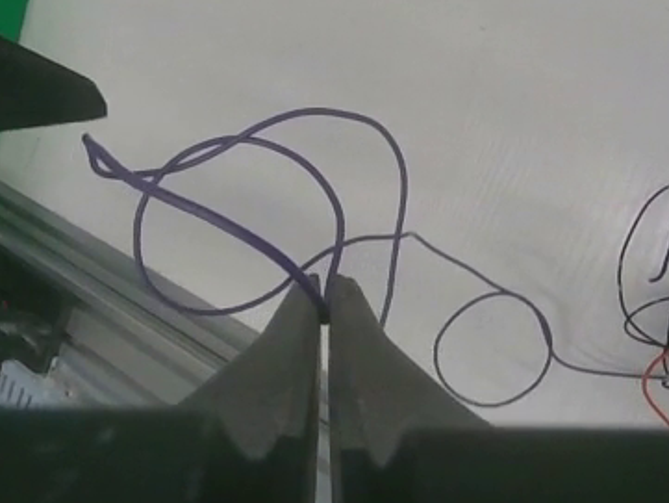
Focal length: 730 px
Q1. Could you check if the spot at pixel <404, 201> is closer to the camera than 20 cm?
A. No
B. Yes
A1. A

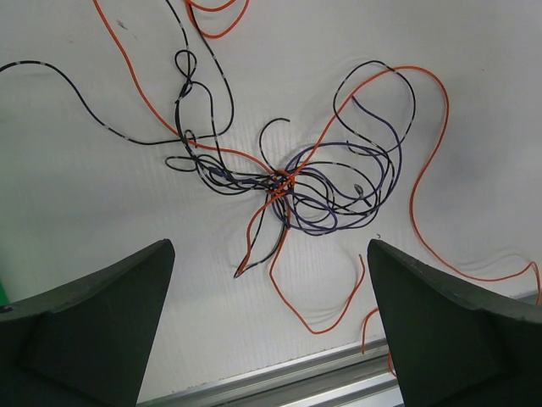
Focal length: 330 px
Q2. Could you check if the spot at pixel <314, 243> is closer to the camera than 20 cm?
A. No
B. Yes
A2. A

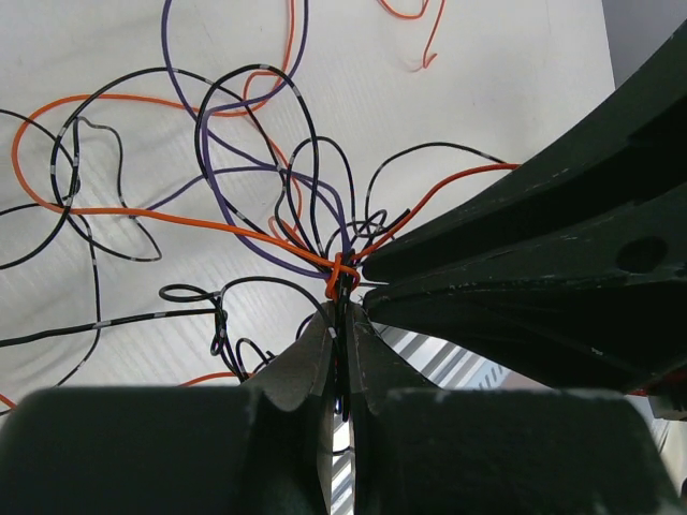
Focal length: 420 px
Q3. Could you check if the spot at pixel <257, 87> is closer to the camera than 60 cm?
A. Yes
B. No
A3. A

